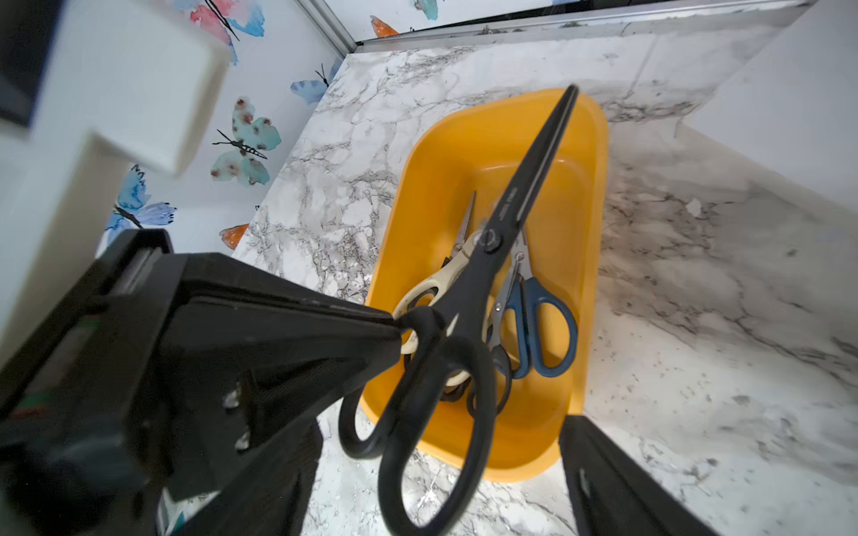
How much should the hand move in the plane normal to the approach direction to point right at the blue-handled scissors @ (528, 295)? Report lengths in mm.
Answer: Shift 76 mm to the right and 37 mm down.
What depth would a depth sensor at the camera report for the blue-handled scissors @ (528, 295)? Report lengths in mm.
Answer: I'd say 237 mm.
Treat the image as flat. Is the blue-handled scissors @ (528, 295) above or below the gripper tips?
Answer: In the image, the blue-handled scissors @ (528, 295) is above the gripper tips.
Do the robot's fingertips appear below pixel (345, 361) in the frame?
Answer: Yes.
